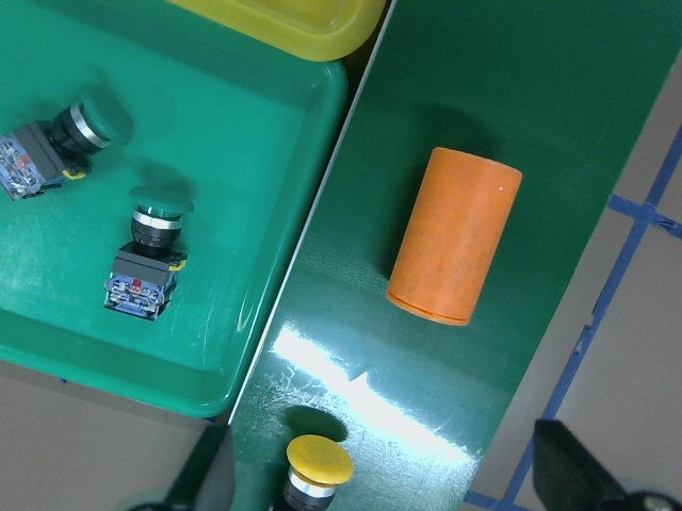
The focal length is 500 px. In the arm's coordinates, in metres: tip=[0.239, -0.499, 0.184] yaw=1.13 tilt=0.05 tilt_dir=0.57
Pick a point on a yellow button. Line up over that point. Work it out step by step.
Yellow button: pixel (318, 458)
Where the gripper would land: (356, 330)
Gap right in the picture: about -0.023 m
Gap up in the picture: about -0.072 m
Picture right, in the arm's axes = (cos(yaw), sin(yaw)) = (cos(1.13), sin(1.13)) = (0.427, 0.904)
Picture up, in the arm's axes = (-sin(yaw), cos(yaw)) = (-0.904, 0.427)
Move = gap right * picture right + gap up * picture up = -0.023 * (0.427, 0.904) + (-0.072) * (-0.904, 0.427) = (0.055, -0.052) m
New position = tip + move = (0.239, -0.499) + (0.055, -0.052) = (0.294, -0.551) m
Length of the move = sqrt(0.055^2 + (-0.052)^2) = 0.076 m
Lined up before the move (within 0.02 m)? 0.076 >= 0.02, so no
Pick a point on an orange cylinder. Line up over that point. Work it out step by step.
Orange cylinder: pixel (467, 192)
Where the gripper would land: (356, 330)
Gap right in the picture: about 0.051 m
Gap up in the picture: about 0.076 m
Picture right, in the arm's axes = (cos(yaw), sin(yaw)) = (cos(1.13), sin(1.13)) = (0.427, 0.904)
Picture up, in the arm's axes = (-sin(yaw), cos(yaw)) = (-0.904, 0.427)
Move = gap right * picture right + gap up * picture up = 0.051 * (0.427, 0.904) + 0.076 * (-0.904, 0.427) = (-0.047, 0.079) m
New position = tip + move = (0.239, -0.499) + (-0.047, 0.079) = (0.192, -0.420) m
Length of the move = sqrt((-0.047)^2 + 0.079^2) = 0.092 m
Lined up before the move (within 0.02 m)? 0.092 >= 0.02, so no
